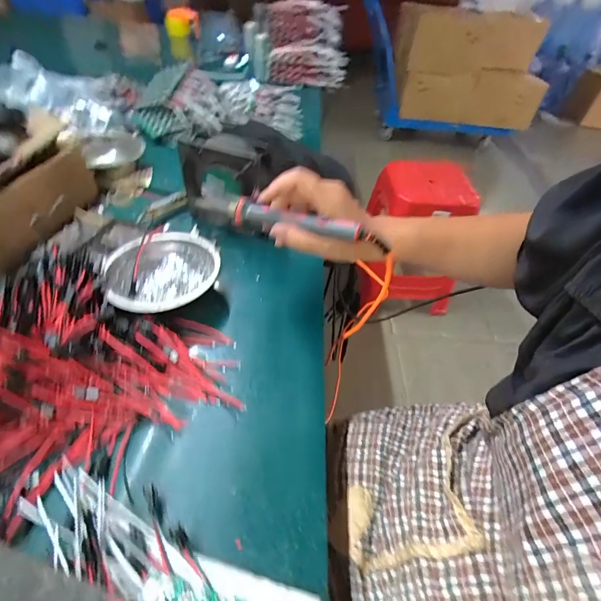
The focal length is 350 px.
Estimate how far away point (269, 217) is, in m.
0.351
